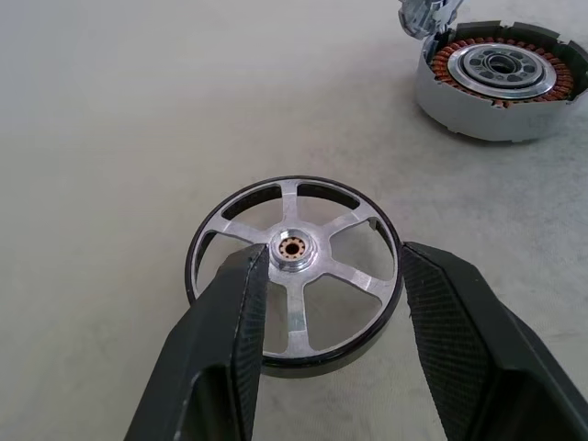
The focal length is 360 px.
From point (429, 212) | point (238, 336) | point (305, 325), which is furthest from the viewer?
point (429, 212)

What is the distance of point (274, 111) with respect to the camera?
23.4cm

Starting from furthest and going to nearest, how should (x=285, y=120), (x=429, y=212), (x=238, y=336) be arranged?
1. (x=285, y=120)
2. (x=429, y=212)
3. (x=238, y=336)

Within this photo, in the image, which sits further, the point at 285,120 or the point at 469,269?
the point at 285,120

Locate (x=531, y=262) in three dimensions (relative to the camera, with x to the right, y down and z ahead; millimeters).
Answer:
(105, 17, 160)

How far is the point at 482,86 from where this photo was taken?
0.198 m

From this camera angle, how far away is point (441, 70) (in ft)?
0.688

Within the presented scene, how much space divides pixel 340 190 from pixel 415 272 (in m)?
0.064

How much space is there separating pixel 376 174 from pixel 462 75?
0.254ft

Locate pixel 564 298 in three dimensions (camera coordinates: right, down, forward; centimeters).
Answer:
(11.2, 3.1, 15.0)

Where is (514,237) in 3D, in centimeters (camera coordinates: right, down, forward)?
(10.2, 0.6, 16.8)

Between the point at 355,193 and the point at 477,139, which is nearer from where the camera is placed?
the point at 355,193

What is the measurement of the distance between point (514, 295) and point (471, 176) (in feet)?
0.225

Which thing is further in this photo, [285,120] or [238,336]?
[285,120]

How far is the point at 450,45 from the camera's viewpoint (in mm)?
222

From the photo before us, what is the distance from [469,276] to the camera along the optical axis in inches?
2.93

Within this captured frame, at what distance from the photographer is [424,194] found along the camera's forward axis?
0.612ft

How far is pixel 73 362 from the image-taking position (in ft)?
0.479

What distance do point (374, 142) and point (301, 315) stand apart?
0.127 m

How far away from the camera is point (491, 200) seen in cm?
18.1

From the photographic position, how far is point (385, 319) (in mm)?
119

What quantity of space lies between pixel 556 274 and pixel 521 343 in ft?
0.397
